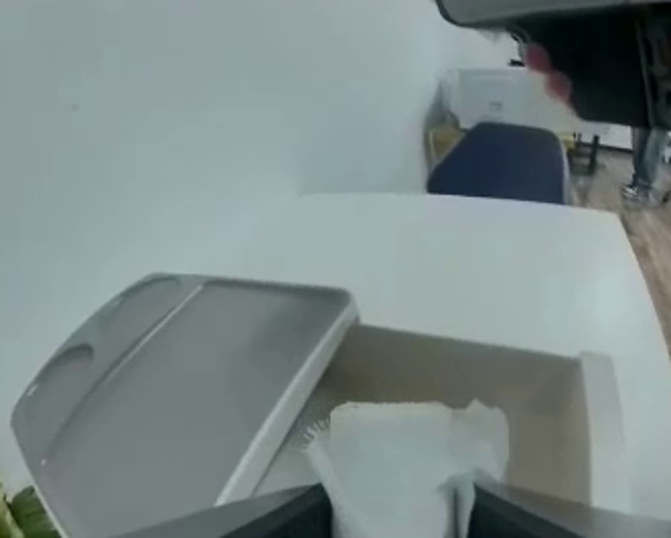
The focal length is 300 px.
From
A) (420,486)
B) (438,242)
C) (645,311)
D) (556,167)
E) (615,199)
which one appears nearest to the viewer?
(420,486)

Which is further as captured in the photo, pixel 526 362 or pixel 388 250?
pixel 388 250

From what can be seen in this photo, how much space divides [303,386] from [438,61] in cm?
169.6

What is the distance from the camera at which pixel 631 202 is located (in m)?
1.947

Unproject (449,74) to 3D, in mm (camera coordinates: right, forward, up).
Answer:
(444, 1187, 844)

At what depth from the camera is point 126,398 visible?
0.535 ft

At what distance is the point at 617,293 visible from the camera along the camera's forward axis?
0.240 meters

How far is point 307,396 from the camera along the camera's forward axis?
0.150 meters

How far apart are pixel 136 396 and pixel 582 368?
0.261 meters

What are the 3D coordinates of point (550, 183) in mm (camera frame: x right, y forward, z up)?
(528, 671, 240)

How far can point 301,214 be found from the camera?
0.577m

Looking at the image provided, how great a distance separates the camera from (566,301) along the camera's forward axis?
25.0 centimetres

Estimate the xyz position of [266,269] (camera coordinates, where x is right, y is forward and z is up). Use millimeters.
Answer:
(-96, 431, 1)

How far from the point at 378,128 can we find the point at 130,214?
76.9 centimetres

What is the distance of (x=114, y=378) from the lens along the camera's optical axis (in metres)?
0.182

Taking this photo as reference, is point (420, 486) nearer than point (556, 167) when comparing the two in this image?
Yes

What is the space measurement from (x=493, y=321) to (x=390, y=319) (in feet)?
0.325

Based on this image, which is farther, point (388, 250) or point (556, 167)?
point (556, 167)

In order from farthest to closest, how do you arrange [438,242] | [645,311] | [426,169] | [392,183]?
[426,169]
[392,183]
[438,242]
[645,311]

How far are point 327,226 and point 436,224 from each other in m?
0.173

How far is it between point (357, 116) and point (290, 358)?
835 mm

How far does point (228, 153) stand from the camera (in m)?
0.517

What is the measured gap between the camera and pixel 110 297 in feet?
1.218
